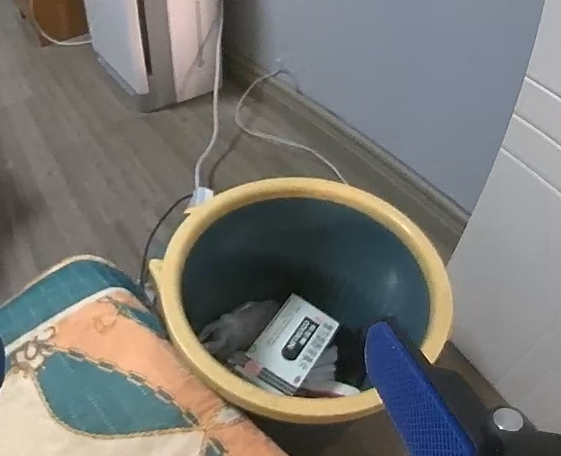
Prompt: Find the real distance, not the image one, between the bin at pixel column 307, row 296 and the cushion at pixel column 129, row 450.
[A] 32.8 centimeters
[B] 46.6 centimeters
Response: A

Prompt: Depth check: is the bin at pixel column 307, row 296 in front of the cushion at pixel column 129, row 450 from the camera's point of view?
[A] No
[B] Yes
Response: A

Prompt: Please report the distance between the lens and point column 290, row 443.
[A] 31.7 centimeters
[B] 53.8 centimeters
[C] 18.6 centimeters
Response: B

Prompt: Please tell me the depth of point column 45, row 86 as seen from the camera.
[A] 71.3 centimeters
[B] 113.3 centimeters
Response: B

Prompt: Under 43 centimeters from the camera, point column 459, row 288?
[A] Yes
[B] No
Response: B

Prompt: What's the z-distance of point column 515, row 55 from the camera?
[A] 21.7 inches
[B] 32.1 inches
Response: A

